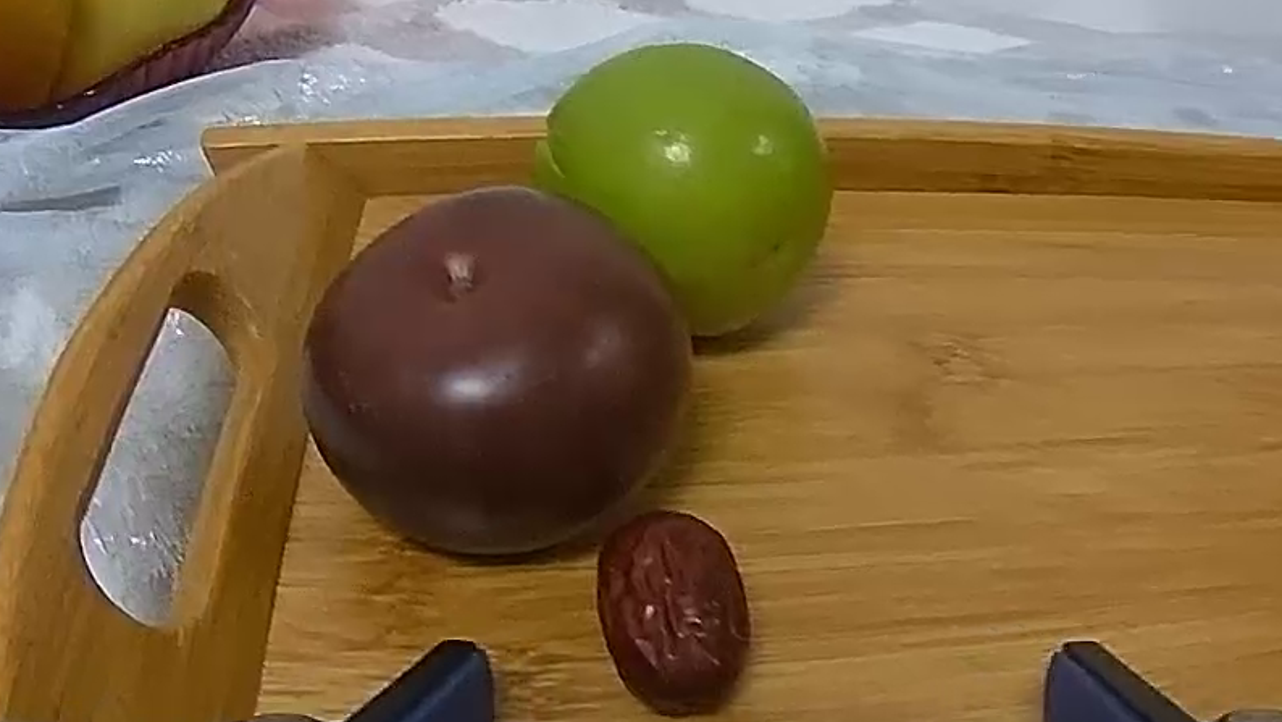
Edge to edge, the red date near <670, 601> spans 2.1 centimetres.
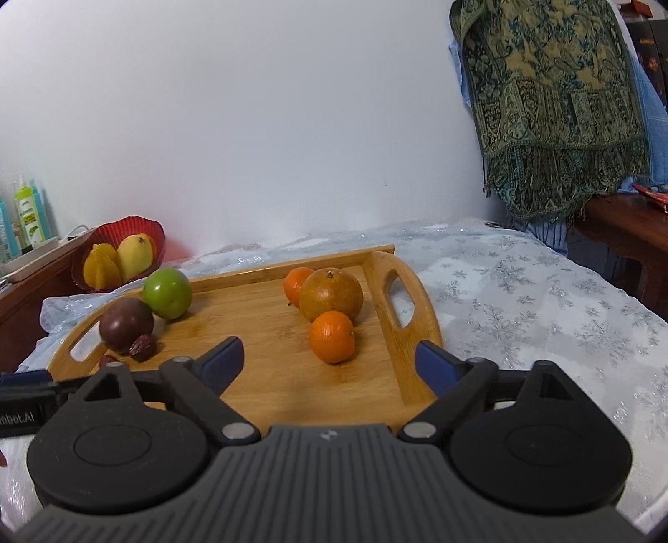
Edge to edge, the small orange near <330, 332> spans 3.2 centimetres.
